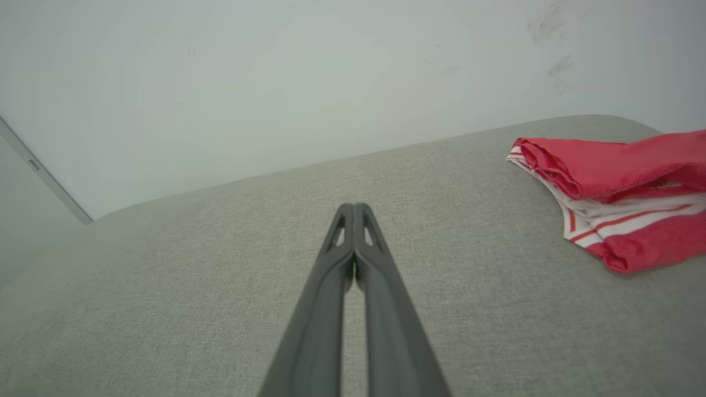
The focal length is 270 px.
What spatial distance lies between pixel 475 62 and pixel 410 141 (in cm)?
21.2

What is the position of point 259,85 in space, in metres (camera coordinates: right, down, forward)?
(-0.213, -0.256, 0.626)

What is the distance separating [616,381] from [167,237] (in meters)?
0.493

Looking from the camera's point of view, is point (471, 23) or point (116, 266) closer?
point (116, 266)

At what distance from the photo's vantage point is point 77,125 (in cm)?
74.5

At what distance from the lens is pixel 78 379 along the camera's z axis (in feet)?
0.762

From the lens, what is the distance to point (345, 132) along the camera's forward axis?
0.661m

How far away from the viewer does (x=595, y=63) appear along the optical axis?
0.516 metres

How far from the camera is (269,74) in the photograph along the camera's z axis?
1.999ft

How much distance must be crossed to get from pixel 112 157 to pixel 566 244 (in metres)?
1.077

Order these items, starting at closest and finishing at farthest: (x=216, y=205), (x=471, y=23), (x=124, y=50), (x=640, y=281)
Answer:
(x=640, y=281), (x=216, y=205), (x=471, y=23), (x=124, y=50)

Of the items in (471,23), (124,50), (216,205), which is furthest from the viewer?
(124,50)

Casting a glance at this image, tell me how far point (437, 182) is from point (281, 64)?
1.528 ft

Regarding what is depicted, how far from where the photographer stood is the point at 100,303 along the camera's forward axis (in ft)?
1.012

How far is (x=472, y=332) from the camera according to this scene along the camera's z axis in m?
0.179

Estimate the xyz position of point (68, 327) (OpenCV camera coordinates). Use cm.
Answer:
(-32.5, 15.3, 29.0)

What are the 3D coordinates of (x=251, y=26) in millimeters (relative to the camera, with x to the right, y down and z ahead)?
(-211, -359, 563)

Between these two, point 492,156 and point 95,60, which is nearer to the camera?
point 492,156

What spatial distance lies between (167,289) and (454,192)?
33.7cm

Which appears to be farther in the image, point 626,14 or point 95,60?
point 95,60

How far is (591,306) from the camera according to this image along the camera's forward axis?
6.73 inches

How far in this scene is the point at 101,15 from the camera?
1.907 feet

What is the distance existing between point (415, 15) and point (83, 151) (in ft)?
3.318
